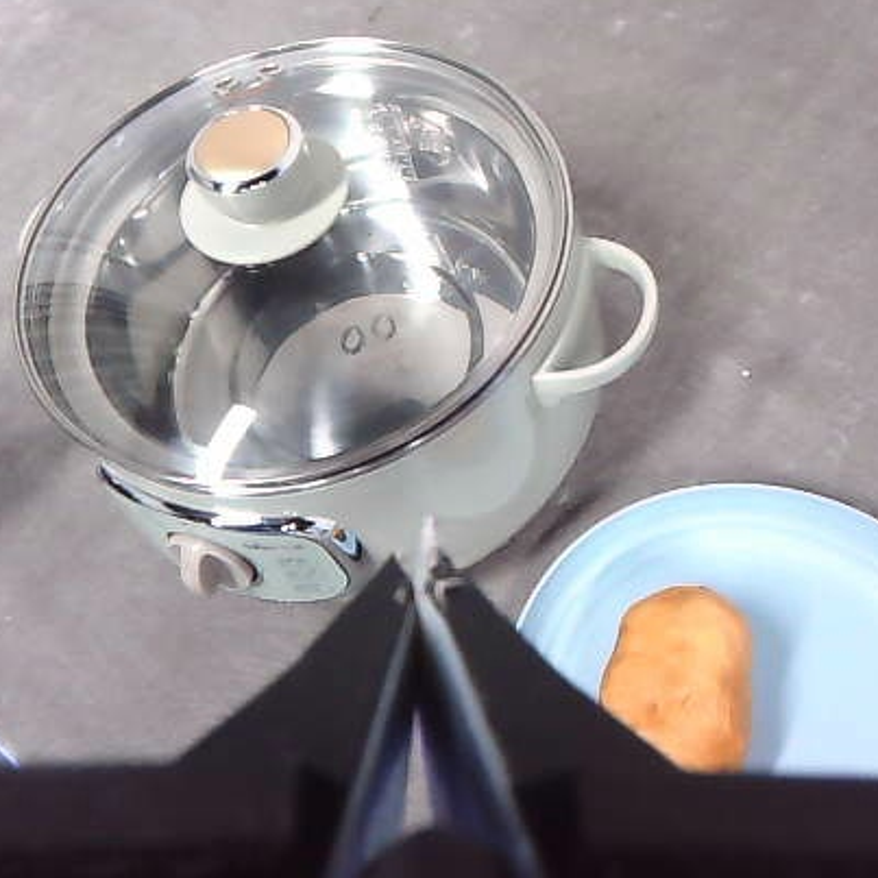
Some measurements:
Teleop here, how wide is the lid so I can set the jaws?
9.4 in
